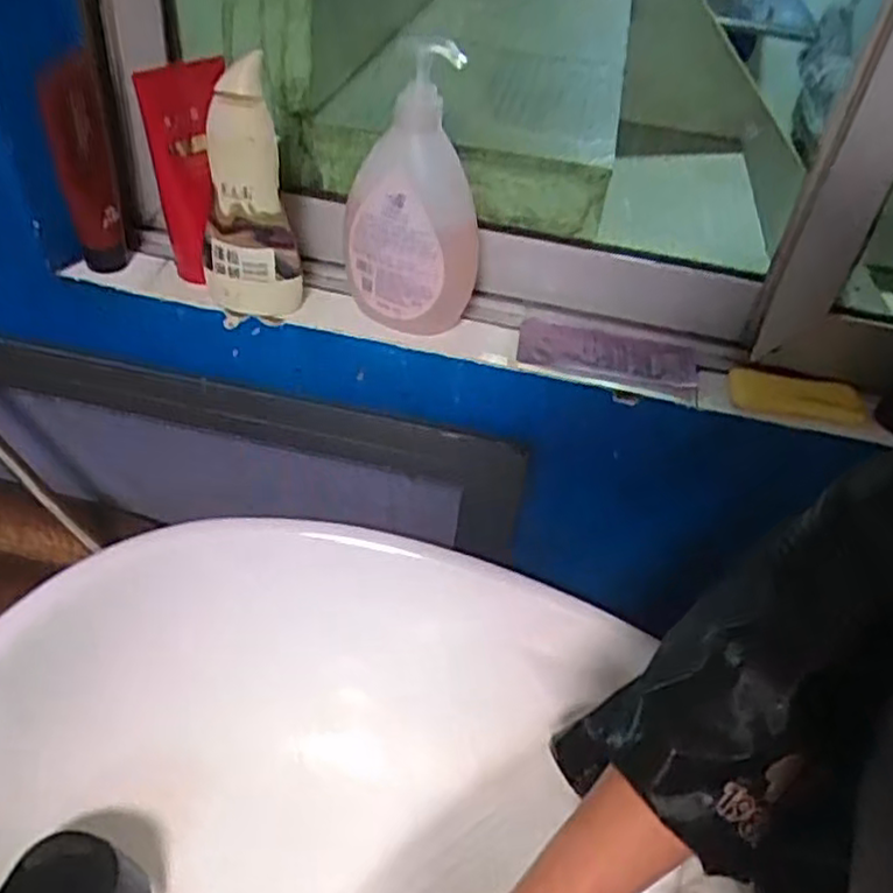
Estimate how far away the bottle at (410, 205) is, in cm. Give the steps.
Edge pixels: (416, 41), (414, 334)
Physical size ≈ 21.3 cm
Apparent size = √((416 - 414)² + (334 - 41)²) = 293 px
Focal length ≈ 790 px
Depth = focal length · physical size / apparent size = 790 · 21.3 / 293 = 57.4 cm
